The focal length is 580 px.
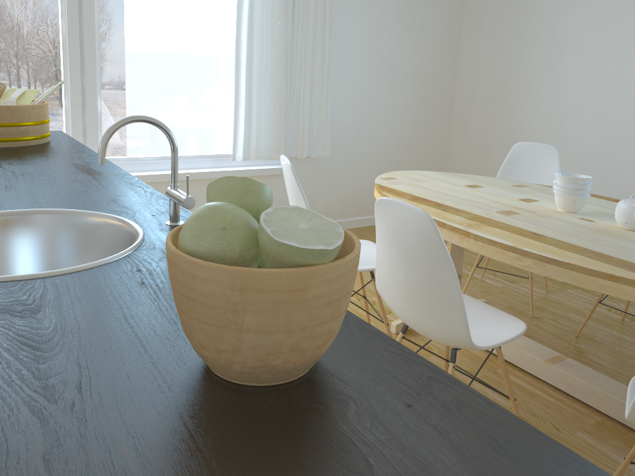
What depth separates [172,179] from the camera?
113cm

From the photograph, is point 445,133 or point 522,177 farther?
point 445,133

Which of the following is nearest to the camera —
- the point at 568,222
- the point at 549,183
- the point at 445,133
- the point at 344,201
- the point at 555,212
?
the point at 568,222

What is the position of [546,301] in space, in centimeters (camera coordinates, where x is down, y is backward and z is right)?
(37, -345, 136)

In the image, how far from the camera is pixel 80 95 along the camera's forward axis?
339cm

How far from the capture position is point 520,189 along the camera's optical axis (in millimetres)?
2915

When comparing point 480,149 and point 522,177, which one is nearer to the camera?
point 522,177

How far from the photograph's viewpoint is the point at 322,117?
420 centimetres

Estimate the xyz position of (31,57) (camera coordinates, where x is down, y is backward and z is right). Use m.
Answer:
(-1.02, -3.22, -1.62)

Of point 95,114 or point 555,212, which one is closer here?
point 555,212

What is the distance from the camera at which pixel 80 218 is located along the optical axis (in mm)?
1188

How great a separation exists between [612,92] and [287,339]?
3996mm

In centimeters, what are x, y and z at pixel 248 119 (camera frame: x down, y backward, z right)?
(-80, -389, -47)

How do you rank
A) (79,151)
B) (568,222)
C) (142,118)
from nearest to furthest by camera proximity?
(142,118)
(79,151)
(568,222)

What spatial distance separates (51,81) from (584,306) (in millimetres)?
3366

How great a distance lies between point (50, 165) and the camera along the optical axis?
65.5 inches

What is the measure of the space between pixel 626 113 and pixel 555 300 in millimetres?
1387

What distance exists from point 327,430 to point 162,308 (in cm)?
33

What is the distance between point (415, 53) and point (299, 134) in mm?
1304

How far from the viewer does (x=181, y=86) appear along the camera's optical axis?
3.74 metres

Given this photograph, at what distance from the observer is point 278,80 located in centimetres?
389

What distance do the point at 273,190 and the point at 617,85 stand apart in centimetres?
247

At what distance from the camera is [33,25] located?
318 cm
